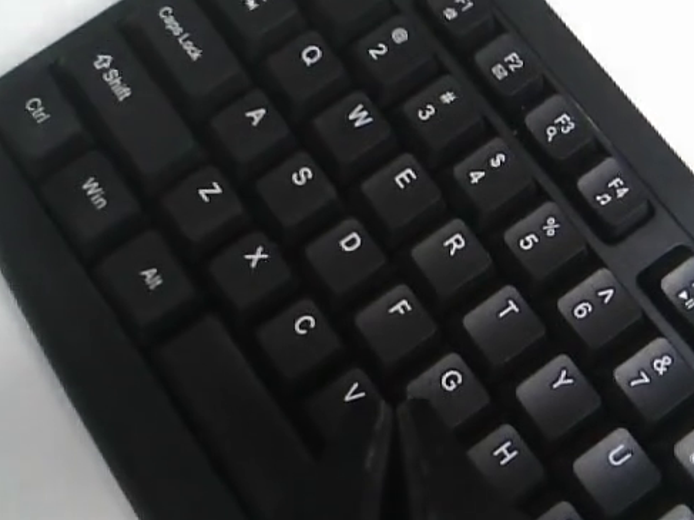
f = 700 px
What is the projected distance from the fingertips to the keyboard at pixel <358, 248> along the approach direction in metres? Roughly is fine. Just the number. 0.05
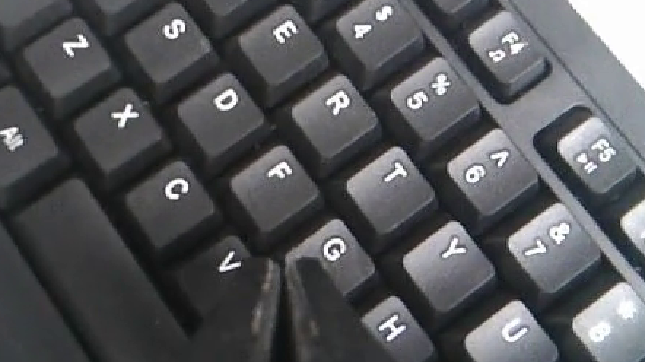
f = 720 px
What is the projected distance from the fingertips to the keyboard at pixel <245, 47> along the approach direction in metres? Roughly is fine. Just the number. 0.05
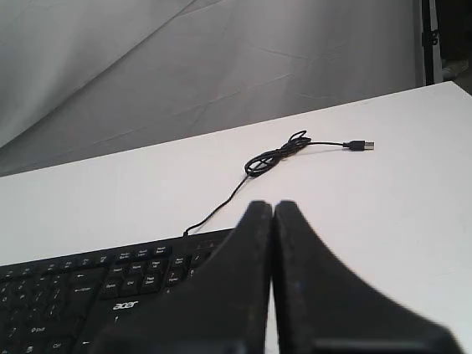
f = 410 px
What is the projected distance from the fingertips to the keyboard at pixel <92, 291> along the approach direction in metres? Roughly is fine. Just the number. 0.21
